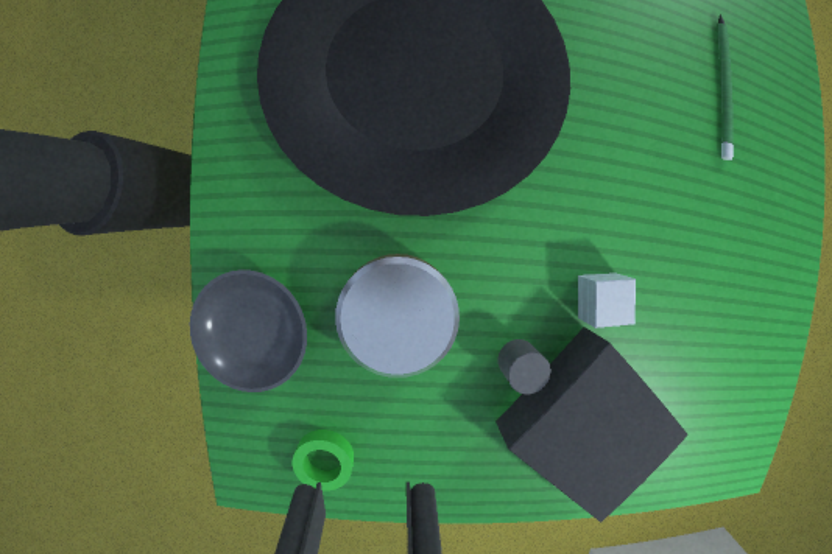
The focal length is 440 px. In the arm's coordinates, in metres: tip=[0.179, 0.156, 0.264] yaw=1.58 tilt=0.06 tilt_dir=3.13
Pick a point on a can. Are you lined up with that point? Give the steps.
Can: pixel (398, 316)
Where the gripper would land: (385, 315)
Gap right in the picture ≈ 0.008 m
Gap up in the picture ≈ -0.001 m
Picture right, in the arm's axes = (cos(yaw), sin(yaw)) = (cos(1.58), sin(1.58)) = (-0.009, 1.000)
Picture up, in the arm's axes = (-sin(yaw), cos(yaw)) = (-1.000, -0.009)
Move = gap right · picture right + gap up · picture up = 0.008 · (-0.009, 1.000) + (-0.001) · (-1.000, -0.009) = (0.001, 0.008) m
Target = tip + move = (0.179, 0.156) + (0.001, 0.008) = (0.180, 0.164) m
Length of the move = √(0.001² + 0.008²) = 0.008 m
Lined up (within 0.02 m)? 0.008 < 0.02, so yes
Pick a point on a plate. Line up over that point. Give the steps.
Plate: pixel (413, 83)
Where the gripper would land: (385, 315)
Gap right in the picture ≈ 0.027 m
Gap up in the picture ≈ 0.166 m
Picture right, in the arm's axes = (cos(yaw), sin(yaw)) = (cos(1.58), sin(1.58)) = (-0.009, 1.000)
Picture up, in the arm's axes = (-sin(yaw), cos(yaw)) = (-1.000, -0.009)
Move = gap right · picture right + gap up · picture up = 0.027 · (-0.009, 1.000) + 0.166 · (-1.000, -0.009) = (-0.166, 0.026) m
Target = tip + move = (0.179, 0.156) + (-0.166, 0.026) = (0.013, 0.182) m
Length of the move = √((-0.166)² + 0.026²) = 0.168 m
Lined up to begin with (within 0.02 m)? 0.168 ≥ 0.02, so no
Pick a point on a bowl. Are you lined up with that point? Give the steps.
Bowl: pixel (248, 330)
Where the gripper would land: (385, 315)
Gap right in the picture ≈ -0.109 m
Gap up in the picture ≈ -0.014 m
Picture right, in the arm's axes = (cos(yaw), sin(yaw)) = (cos(1.58), sin(1.58)) = (-0.009, 1.000)
Picture up, in the arm's axes = (-sin(yaw), cos(yaw)) = (-1.000, -0.009)
Move = gap right · picture right + gap up · picture up = -0.109 · (-0.009, 1.000) + (-0.014) · (-1.000, -0.009) = (0.015, -0.109) m
Target = tip + move = (0.179, 0.156) + (0.015, -0.109) = (0.194, 0.047) m
Length of the move = √(0.015² + (-0.109)²) = 0.110 m
Lined up (within 0.02 m)? 0.110 ≥ 0.02, so no
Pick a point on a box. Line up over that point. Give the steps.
Box: pixel (592, 427)
Where the gripper would land: (385, 315)
Gap right in the picture ≈ 0.151 m
Gap up in the picture ≈ -0.087 m
Picture right, in the arm's axes = (cos(yaw), sin(yaw)) = (cos(1.58), sin(1.58)) = (-0.009, 1.000)
Picture up, in the arm's axes = (-sin(yaw), cos(yaw)) = (-1.000, -0.009)
Move = gap right · picture right + gap up · picture up = 0.151 · (-0.009, 1.000) + (-0.087) · (-1.000, -0.009) = (0.086, 0.152) m
Target = tip + move = (0.179, 0.156) + (0.086, 0.152) = (0.265, 0.308) m
Length of the move = √(0.086² + 0.152²) = 0.175 m
Lined up to begin with (within 0.02 m)? 0.175 ≥ 0.02, so no
